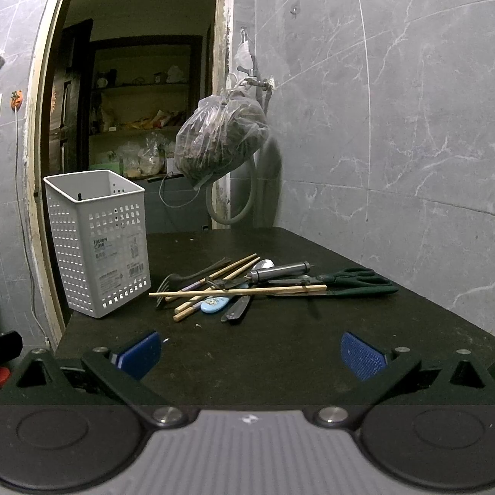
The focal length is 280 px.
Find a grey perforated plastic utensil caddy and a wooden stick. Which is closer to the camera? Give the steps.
Grey perforated plastic utensil caddy: at (95, 208), depth ~ 28.1 cm
Wooden stick: at (290, 289), depth ~ 38.3 cm
Depths: 28.1 < 38.3
Closer to the camera: grey perforated plastic utensil caddy
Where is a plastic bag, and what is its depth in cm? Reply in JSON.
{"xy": [227, 129], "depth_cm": 67.4}
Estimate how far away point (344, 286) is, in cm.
41.6
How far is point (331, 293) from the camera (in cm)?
38.3
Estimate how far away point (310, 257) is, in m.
0.565
